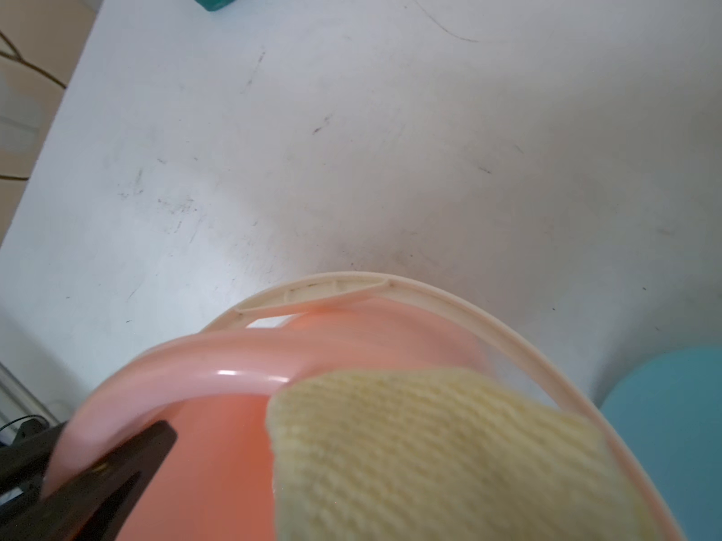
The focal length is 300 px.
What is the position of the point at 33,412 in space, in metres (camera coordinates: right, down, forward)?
(-0.393, 0.159, 0.357)

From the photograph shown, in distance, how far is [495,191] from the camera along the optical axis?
268 mm

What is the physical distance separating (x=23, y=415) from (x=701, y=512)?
26.72 inches

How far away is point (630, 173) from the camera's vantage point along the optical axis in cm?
24.9

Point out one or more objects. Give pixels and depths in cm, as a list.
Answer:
- blue bucket [705, 422]: 23.6 cm

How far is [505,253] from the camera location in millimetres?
266

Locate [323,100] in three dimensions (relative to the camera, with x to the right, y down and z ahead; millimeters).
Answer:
(-37, -156, 296)

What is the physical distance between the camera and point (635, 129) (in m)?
0.248

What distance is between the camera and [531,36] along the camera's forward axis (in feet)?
0.862

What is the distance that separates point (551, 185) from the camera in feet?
0.851

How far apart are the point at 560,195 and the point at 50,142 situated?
22.15 inches

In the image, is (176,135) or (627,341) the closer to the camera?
(627,341)

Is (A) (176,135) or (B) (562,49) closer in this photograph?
(B) (562,49)

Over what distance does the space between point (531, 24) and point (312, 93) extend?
202mm

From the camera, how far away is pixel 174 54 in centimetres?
32.7

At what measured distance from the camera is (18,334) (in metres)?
0.365

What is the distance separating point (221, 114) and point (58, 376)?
346 mm
